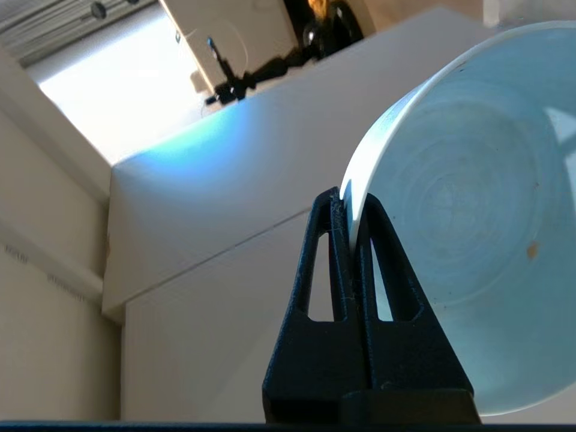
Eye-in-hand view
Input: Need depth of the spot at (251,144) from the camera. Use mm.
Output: The depth is 619mm.
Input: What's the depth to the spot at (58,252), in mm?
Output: Its depth is about 495mm.
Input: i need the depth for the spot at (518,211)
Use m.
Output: Its depth is about 0.182m.
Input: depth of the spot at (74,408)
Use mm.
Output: The camera is 421mm from the spot at (74,408).
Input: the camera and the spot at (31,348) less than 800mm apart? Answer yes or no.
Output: yes
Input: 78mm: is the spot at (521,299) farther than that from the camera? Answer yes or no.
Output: yes
